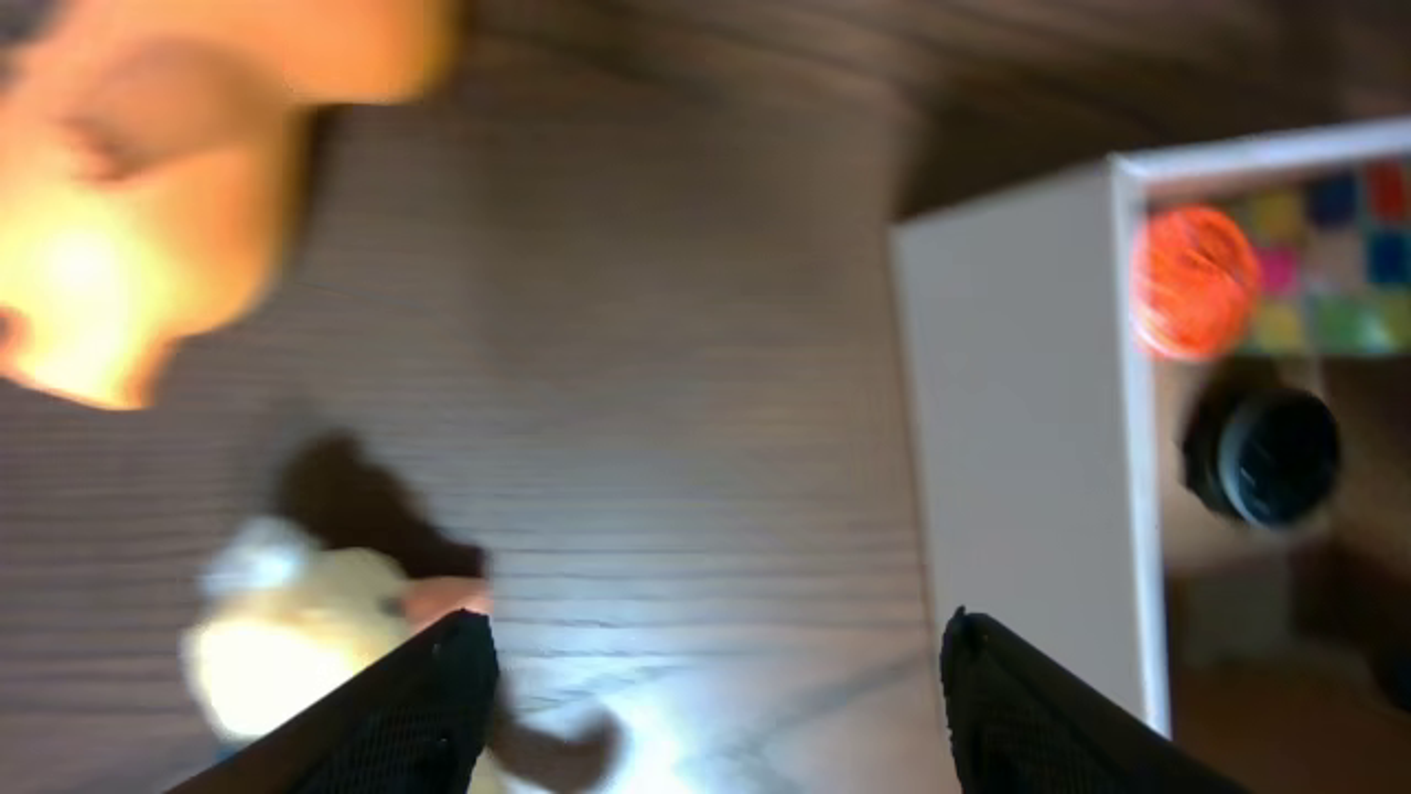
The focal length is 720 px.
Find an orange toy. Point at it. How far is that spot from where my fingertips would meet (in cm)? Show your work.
Where the fingertips would meet: at (704, 650), depth ≈ 9.5 cm
Orange toy: at (1193, 265), depth ≈ 23.6 cm
Ahead = object depth − fingertip depth = 23.6 − 9.5 = 14.1 cm
Right of the fingertips ≈ 16.1 cm
Down from the fingertips ≈ -7.7 cm
Total distance = √(ahead² + right² + down²) = √(14.1² + 16.1² + (-7.7)²) = 22.7 cm
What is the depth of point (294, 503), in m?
0.207
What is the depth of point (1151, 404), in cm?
27.2
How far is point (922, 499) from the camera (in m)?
0.253
